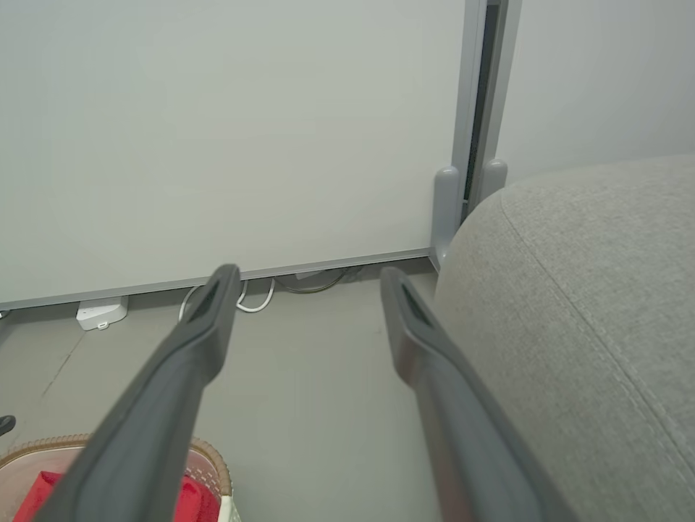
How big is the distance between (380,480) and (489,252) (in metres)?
0.329

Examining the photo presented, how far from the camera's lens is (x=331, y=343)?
62.5cm

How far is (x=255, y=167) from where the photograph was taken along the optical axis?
0.547m

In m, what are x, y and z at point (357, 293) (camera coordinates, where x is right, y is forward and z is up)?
(0.018, 0.720, -0.065)

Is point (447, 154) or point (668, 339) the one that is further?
point (447, 154)

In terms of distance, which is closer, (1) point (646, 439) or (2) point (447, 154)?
(1) point (646, 439)

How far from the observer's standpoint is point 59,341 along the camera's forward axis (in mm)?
661

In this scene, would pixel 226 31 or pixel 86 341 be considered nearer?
pixel 226 31

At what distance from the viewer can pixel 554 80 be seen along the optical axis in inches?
20.79

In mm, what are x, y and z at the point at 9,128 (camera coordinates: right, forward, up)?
(-498, 459, 196)

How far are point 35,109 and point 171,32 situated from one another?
0.771 feet

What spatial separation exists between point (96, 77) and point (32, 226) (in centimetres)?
30.3

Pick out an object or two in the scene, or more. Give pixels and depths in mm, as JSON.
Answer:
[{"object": "pale partition panel", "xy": [142, 146], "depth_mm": 503}, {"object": "seat", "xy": [634, 290], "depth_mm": 206}]

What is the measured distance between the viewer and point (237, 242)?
0.625 metres

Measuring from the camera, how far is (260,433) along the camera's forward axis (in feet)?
1.645

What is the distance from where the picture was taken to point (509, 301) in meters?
0.260

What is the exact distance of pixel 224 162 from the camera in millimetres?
536
